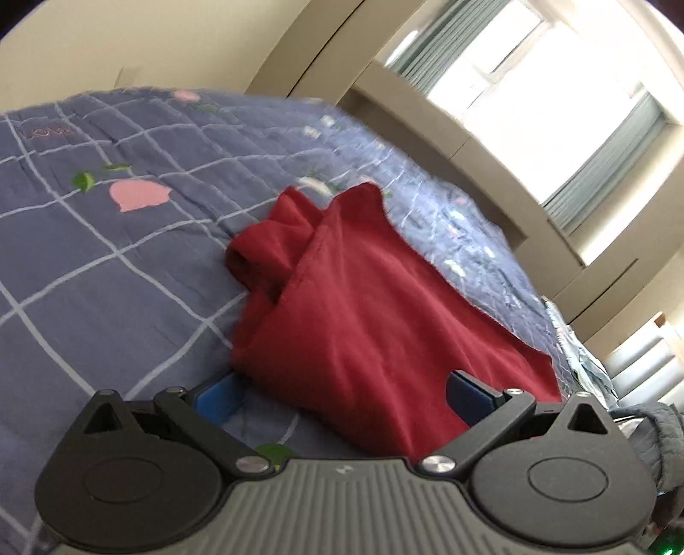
real distance the red garment at (364, 308) to the blue checked bedspread at (107, 265) = 17 cm
real distance the spot at (490, 431) to the spot at (178, 115) = 39 cm
real distance the spot at (393, 374) to the spot at (201, 363) = 12 cm
real distance the spot at (452, 123) to the spot at (319, 262) = 170 cm
nearer the camera, the red garment at (364, 308) or the spot at (490, 431) = the spot at (490, 431)
nearer to lens (the spot at (201, 363) / the spot at (512, 399)) = the spot at (512, 399)
the blue checked bedspread at (107, 265) camera depth = 13 cm
